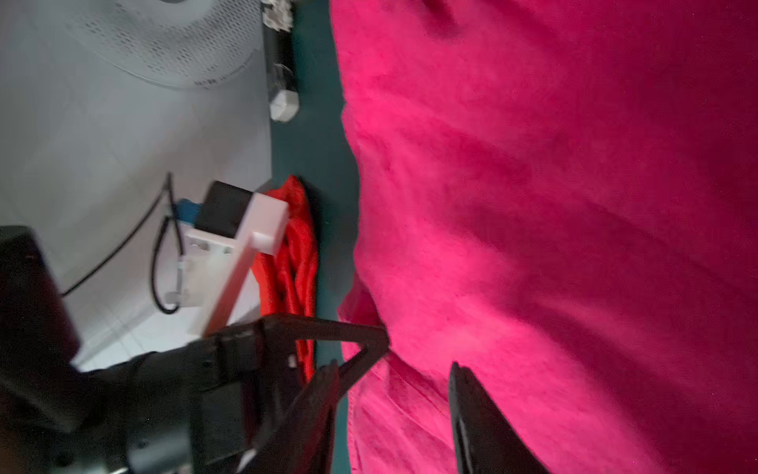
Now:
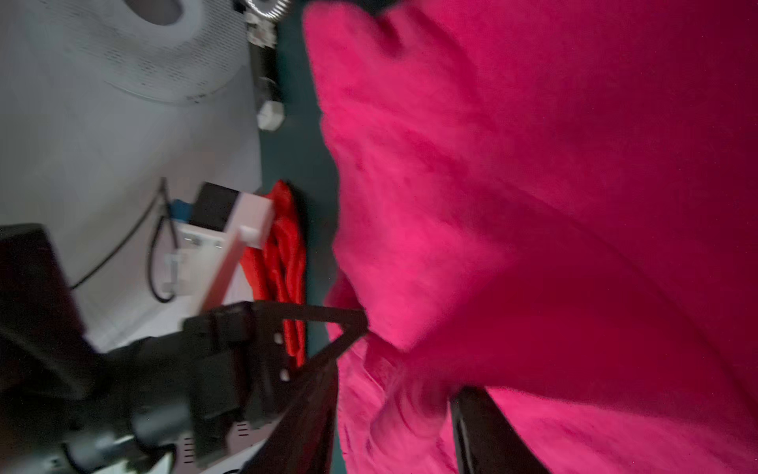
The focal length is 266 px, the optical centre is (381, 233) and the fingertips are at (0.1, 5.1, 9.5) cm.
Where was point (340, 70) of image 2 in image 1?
[370, 56]
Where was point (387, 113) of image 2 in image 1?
[424, 108]
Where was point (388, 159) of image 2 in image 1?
[422, 161]
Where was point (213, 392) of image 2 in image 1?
[219, 433]
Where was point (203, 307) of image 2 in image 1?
[210, 321]
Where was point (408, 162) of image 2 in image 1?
[448, 166]
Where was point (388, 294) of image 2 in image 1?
[414, 312]
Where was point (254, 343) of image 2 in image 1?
[265, 368]
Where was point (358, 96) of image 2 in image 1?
[390, 87]
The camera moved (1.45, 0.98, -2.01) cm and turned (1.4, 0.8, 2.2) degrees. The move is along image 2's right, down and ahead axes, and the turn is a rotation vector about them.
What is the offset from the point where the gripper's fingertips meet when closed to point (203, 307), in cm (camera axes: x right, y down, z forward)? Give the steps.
In image 1: (210, 321)
Lens distortion: small
With the camera's turn undone = (210, 321) rotated by (-1.4, -0.8, -2.2) degrees = (207, 336)
Disparity in y = 336 − 307 = 29 px
Pixels from centre = 336 − 233 = 103 px
Depth = (focal length × move down − pixels from centre × move ahead) ÷ disparity = (266 × 0.98 − 103 × (-2.01)) ÷ 29 = (260.68 − (-207.03)) ÷ 29 = 467.71 ÷ 29 = 16.1 cm
Right of the camera ≈ -10.8 cm
Down from the camera ≈ 4.2 cm
From the fingertips = (right, down, depth) − fingertips = (-10.8, 4.2, 16.1) − (0.1, 5.1, 9.5) = (-10.9, -0.9, 6.6) cm
Between the fingers? no
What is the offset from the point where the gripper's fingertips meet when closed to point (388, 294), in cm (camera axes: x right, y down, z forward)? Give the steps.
In image 1: (414, 312)
Lens distortion: small
With the camera's turn undone = (414, 312) rotated by (-1.4, -0.8, -2.2) degrees = (414, 318)
Disparity in x = 414 − 388 = 26 px
Pixels from centre = 414 − 381 = 33 px
Depth = (focal length × move right − pixels from centre × move ahead) ÷ disparity = (266 × 1.45 − 33 × (-2.01)) ÷ 26 = (385.7 − (-66.33)) ÷ 26 = 452.03 ÷ 26 = 17.4 cm
Right of the camera ≈ 0.5 cm
Down from the camera ≈ 3.7 cm
From the fingertips = (right, down, depth) − fingertips = (0.5, 3.7, 17.4) − (0.1, 5.1, 9.5) = (0.4, -1.4, 7.9) cm
Between the fingers? no
